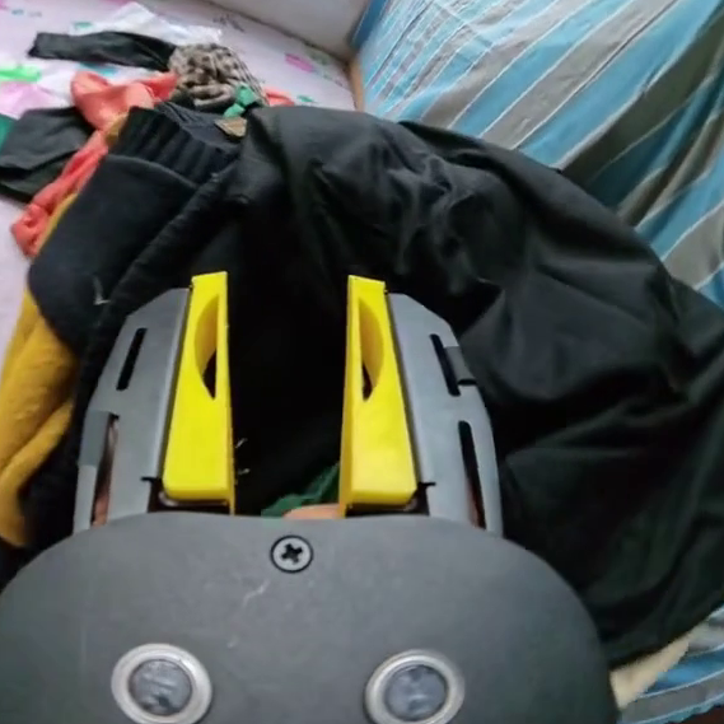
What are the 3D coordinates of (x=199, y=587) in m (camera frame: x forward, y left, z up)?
(0.044, 0.021, -0.034)

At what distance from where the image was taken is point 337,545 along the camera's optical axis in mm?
53

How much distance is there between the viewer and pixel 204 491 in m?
0.060

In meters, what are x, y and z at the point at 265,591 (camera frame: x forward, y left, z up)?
(0.046, 0.012, -0.034)

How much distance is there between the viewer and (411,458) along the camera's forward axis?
2.89 inches

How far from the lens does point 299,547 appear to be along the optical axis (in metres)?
0.053

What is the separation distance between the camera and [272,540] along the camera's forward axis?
0.168 ft

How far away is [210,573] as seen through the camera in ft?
0.150

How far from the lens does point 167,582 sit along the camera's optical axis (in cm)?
4.3

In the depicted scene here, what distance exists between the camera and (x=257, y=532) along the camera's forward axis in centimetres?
5.2

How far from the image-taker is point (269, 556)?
0.162ft
